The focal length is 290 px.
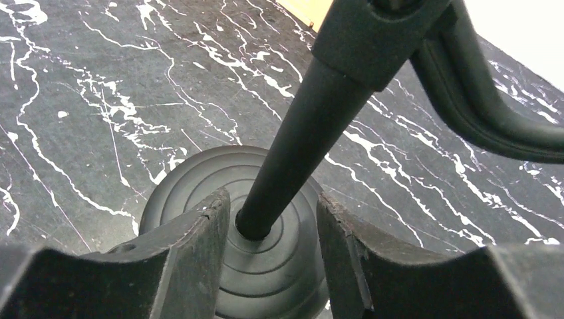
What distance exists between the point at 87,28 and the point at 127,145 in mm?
116

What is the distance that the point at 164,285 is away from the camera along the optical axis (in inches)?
2.51

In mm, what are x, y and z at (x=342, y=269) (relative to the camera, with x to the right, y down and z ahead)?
(21, 35, 94)

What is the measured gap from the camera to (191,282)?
0.274ft

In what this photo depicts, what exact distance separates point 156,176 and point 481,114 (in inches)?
6.29

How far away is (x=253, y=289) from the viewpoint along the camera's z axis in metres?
0.144

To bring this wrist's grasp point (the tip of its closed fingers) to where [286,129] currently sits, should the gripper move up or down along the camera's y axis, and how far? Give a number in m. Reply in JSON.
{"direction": "up", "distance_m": 0.027}

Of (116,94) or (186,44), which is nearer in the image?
(116,94)

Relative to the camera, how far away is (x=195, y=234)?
88 millimetres

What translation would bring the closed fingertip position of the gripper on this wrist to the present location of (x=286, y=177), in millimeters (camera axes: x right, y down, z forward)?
(6, -13, -51)

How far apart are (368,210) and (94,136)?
0.605ft

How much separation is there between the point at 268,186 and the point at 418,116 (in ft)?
0.775

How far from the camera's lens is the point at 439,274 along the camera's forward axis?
0.144ft

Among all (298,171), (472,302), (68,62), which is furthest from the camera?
(68,62)

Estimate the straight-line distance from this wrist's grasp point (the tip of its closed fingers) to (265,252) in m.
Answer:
0.032

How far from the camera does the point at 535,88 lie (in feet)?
1.356

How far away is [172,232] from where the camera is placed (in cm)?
8.8

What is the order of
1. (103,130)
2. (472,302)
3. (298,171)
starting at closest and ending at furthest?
(472,302) < (298,171) < (103,130)

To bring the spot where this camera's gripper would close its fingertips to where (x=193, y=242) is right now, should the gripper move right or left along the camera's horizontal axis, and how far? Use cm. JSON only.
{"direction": "left", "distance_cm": 2.2}

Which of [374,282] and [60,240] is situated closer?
[374,282]

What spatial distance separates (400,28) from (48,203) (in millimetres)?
174

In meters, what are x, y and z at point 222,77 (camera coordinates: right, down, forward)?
(-0.044, -0.069, 0.233)

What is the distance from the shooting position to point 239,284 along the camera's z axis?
14.4cm

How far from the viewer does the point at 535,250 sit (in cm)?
3.4

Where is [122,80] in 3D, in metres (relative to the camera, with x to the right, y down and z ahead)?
(-0.109, -0.058, 0.202)

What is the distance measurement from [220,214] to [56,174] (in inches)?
4.00

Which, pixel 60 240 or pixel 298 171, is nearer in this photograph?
pixel 298 171
